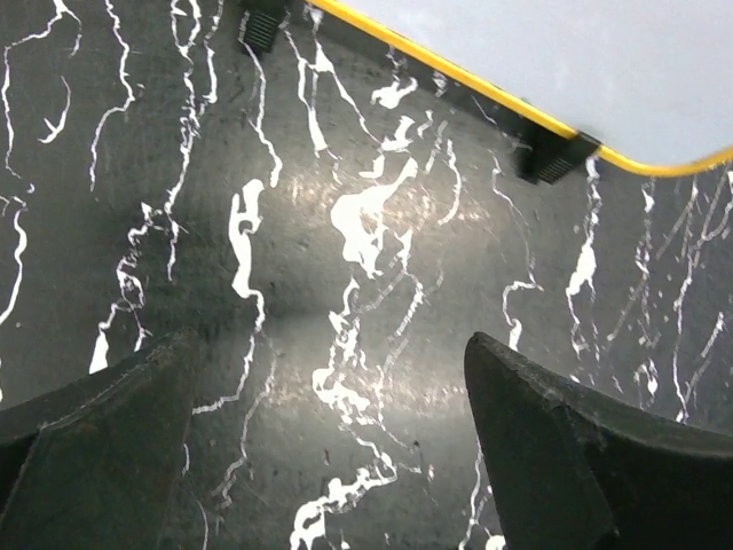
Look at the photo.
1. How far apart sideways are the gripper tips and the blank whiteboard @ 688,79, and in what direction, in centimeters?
13.2 centimetres to the right
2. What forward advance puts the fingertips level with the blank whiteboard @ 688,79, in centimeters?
9.0 centimetres
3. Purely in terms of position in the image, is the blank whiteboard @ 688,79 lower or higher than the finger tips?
higher
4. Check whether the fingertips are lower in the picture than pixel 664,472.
no
